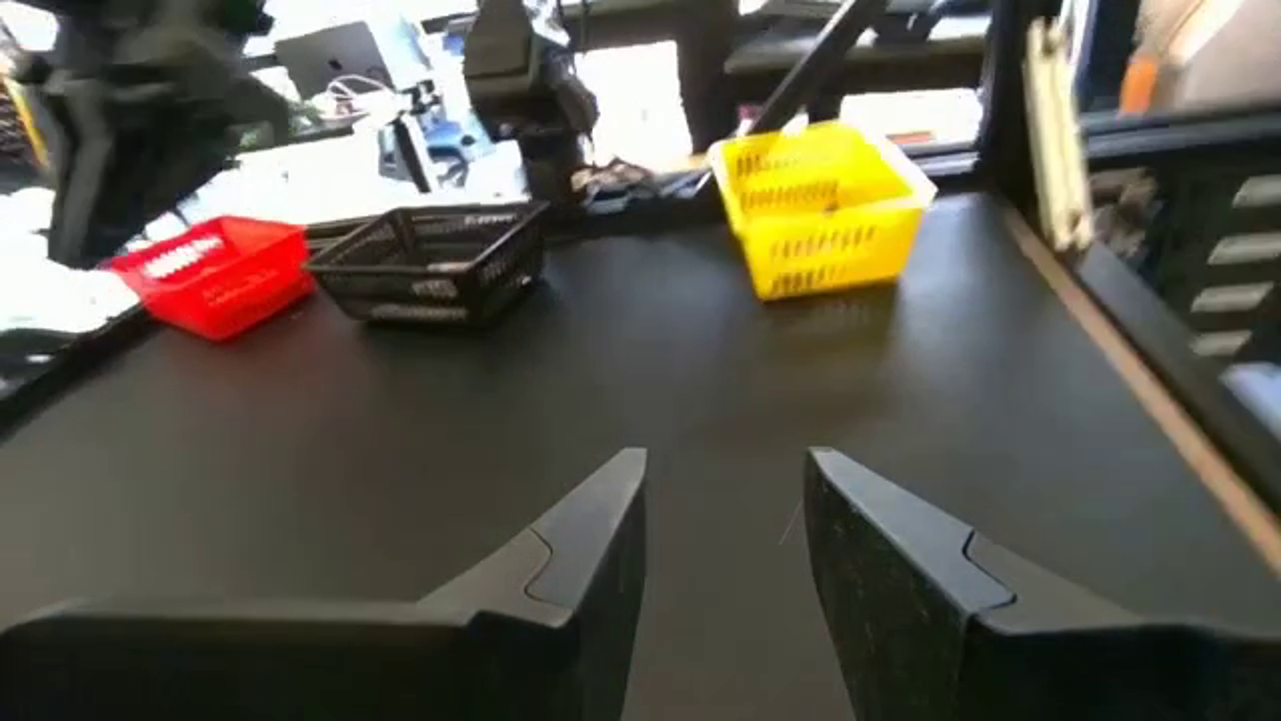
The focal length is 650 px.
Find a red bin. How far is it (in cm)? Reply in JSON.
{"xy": [215, 279], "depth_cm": 49.5}
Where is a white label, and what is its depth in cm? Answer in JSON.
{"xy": [1225, 299], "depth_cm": 49.8}
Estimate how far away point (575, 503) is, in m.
0.08
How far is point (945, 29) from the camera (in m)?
0.67
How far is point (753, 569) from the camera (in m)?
0.25
